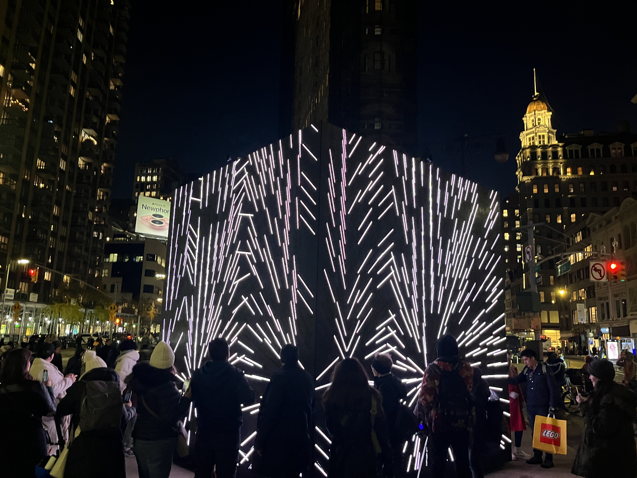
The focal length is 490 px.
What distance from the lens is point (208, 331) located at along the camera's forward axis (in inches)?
313

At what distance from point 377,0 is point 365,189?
1502 centimetres

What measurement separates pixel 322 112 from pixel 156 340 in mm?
21766

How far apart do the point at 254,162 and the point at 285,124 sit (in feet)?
78.6

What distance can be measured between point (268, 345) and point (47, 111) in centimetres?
6654

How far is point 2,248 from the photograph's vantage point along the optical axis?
52125mm

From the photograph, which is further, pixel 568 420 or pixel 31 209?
pixel 31 209

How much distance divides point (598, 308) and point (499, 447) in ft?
198

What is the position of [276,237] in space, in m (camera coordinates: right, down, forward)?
(-0.61, -0.03, 7.23)

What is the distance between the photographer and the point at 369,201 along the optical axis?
7289mm

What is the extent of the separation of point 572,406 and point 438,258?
34.0ft

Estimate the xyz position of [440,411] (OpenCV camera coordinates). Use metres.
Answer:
(1.27, 1.78, 5.10)

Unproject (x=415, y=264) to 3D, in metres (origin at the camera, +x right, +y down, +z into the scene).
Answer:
(1.50, 0.40, 7.66)

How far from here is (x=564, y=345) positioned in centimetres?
6334

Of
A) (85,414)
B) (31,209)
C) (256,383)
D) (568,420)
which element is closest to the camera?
(85,414)

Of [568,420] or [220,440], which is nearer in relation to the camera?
[220,440]

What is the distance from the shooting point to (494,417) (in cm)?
583

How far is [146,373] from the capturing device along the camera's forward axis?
15.3 feet

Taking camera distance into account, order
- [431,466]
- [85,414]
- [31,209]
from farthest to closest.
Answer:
[31,209] > [431,466] > [85,414]

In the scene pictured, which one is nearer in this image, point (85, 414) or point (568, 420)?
point (85, 414)

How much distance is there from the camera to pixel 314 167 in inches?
279

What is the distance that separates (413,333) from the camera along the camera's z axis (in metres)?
7.45

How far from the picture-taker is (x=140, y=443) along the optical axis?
4566 millimetres
